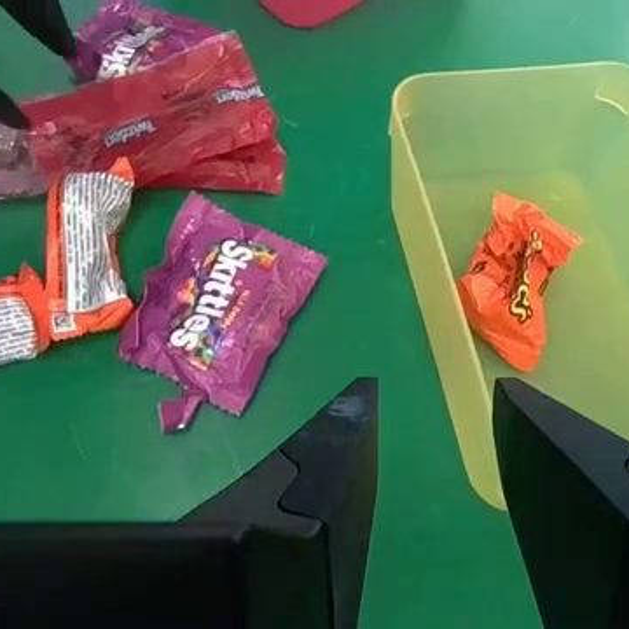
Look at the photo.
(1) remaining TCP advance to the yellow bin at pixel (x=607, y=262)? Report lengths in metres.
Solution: about 0.187 metres
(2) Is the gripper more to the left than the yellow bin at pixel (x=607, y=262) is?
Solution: yes
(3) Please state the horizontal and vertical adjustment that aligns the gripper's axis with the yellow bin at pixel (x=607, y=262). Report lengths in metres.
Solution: right by 0.097 metres, down by 0.023 metres
